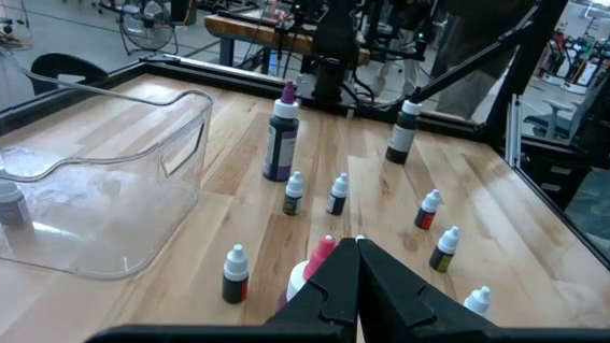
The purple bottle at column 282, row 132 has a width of 3.2 cm.
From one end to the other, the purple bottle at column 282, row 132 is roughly 11.9 cm.
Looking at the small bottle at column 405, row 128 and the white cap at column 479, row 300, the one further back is the small bottle.
